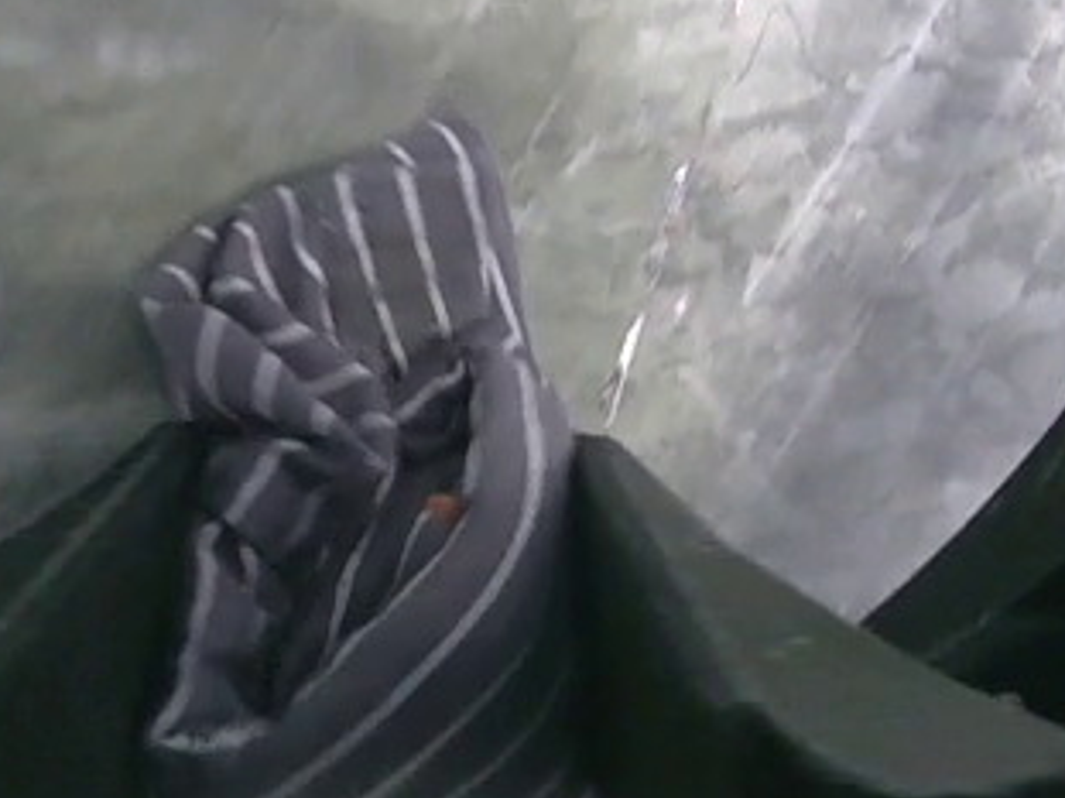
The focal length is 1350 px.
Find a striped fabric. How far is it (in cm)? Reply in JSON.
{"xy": [364, 772], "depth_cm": 11.9}
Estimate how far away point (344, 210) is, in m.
0.152
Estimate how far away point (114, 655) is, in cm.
10.8
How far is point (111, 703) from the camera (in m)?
0.107
